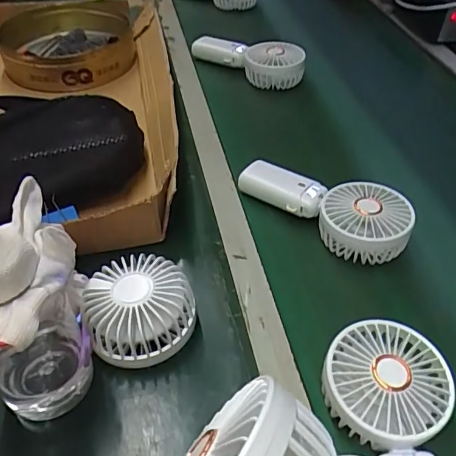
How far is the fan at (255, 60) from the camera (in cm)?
74.8
